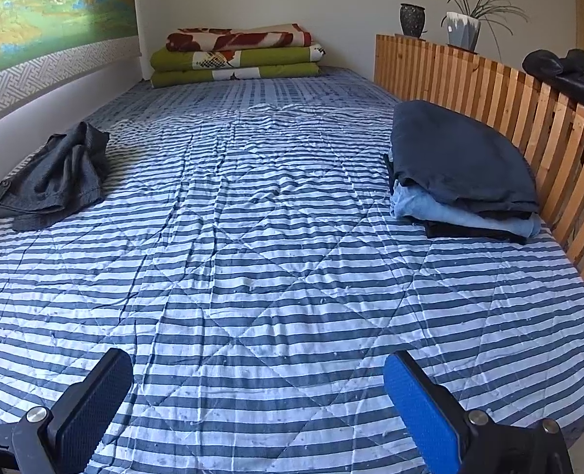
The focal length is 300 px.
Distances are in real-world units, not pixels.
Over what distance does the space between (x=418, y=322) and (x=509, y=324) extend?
128 millimetres

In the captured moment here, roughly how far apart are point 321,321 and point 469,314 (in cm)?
17.1

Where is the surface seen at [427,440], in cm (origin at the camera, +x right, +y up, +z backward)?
(4.3, -5.8, -6.7)

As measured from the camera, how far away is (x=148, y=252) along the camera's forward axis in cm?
35.2

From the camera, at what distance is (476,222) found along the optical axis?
14.58 inches

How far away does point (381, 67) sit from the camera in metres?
1.22

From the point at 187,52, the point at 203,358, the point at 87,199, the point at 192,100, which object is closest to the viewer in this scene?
the point at 203,358

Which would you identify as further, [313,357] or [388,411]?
[313,357]

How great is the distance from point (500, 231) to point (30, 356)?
642 millimetres

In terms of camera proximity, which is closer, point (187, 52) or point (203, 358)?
point (203, 358)

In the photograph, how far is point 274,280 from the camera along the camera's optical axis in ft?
1.04

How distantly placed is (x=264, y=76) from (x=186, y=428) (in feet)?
4.77

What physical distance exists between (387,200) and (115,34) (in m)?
1.61

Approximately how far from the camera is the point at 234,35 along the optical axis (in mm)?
1200

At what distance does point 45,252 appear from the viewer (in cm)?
34.5

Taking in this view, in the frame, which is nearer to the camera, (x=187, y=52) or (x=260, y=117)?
(x=260, y=117)

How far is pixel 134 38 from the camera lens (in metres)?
1.32

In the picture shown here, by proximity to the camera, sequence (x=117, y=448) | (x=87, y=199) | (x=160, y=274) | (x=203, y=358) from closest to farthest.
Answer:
(x=117, y=448) < (x=203, y=358) < (x=160, y=274) < (x=87, y=199)

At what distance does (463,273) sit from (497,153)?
0.784 ft

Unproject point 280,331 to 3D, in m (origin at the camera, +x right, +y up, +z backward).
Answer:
(-0.010, -0.087, -0.268)

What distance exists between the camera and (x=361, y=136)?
651 millimetres

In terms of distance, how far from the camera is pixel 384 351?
0.25 m

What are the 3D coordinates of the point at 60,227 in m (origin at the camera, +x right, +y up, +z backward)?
(-0.389, 0.025, -0.397)
